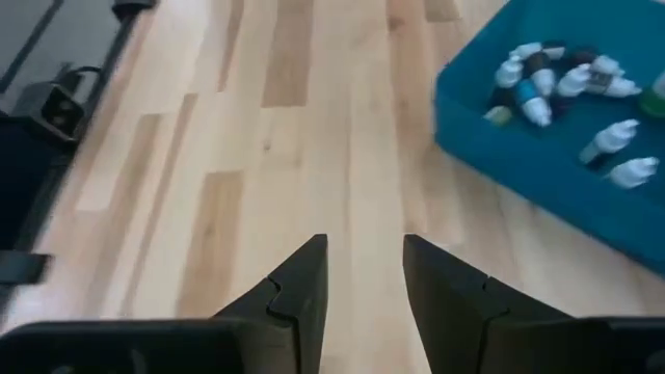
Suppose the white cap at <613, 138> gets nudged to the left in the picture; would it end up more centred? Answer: Yes
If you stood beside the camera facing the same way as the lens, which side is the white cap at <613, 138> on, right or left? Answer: Right
